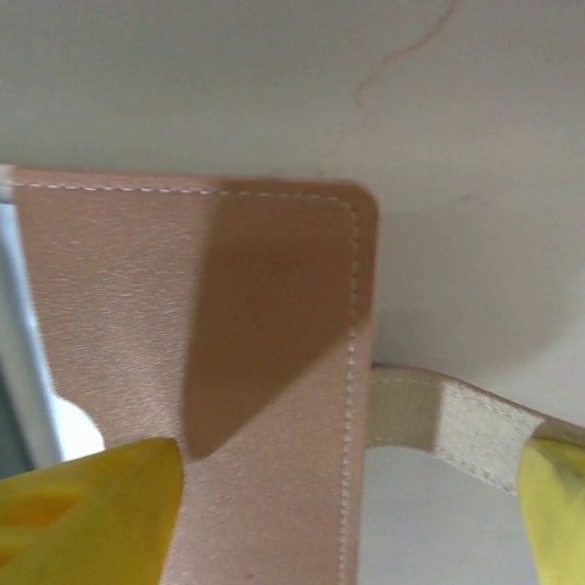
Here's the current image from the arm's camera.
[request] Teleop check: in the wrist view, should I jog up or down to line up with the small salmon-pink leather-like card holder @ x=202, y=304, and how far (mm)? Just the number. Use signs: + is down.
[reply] -33
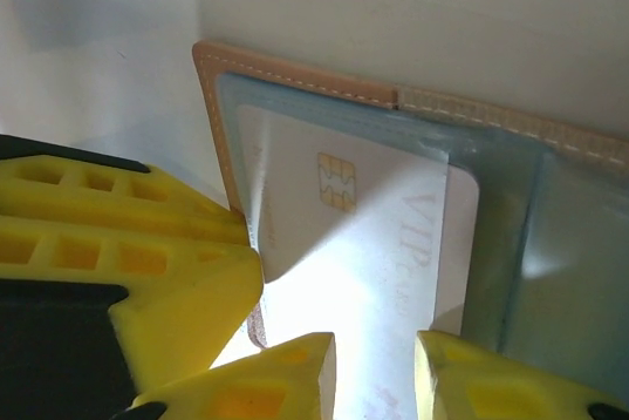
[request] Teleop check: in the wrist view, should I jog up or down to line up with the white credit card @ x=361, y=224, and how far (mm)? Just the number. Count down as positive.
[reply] -27
